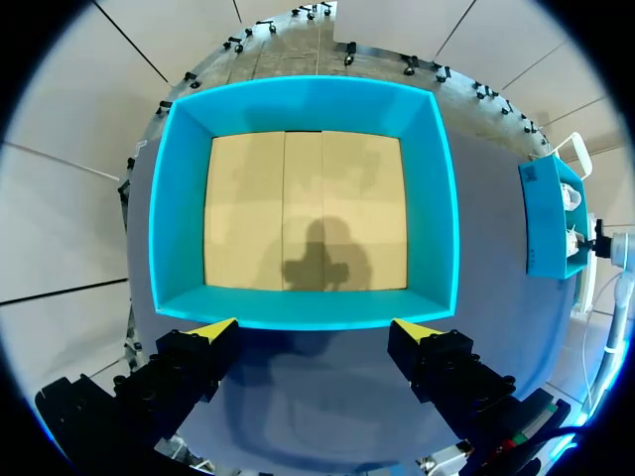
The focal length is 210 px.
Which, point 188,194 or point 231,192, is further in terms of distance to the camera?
point 231,192

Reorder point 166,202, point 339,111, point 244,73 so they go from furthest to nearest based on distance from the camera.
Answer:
point 244,73
point 339,111
point 166,202

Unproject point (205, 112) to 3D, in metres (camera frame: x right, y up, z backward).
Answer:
(-0.174, 0.207, -0.252)

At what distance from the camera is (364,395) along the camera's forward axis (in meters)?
0.343

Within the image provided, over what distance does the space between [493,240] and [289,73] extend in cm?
156.8

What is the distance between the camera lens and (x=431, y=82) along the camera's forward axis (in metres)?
1.149

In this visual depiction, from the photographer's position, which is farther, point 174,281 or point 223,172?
point 223,172

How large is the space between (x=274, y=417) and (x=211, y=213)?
0.454 m

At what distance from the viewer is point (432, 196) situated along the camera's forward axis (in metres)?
0.253

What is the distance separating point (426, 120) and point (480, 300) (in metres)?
0.384

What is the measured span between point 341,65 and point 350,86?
146.3 centimetres

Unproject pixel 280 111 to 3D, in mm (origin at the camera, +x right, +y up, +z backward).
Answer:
(-55, 205, -278)

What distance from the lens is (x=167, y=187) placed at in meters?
0.227

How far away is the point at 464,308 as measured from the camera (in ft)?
1.130

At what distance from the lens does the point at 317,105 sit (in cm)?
26.5

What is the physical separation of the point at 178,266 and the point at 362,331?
12.66 inches

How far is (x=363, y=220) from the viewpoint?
0.341 metres

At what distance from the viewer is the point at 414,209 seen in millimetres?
312

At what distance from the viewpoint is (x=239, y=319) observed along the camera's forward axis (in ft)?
0.672

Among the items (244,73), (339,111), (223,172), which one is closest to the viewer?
(339,111)

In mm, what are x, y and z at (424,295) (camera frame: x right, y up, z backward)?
(161, -77, -276)

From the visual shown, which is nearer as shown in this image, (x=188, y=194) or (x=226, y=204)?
(x=188, y=194)

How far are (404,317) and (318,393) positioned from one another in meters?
0.275
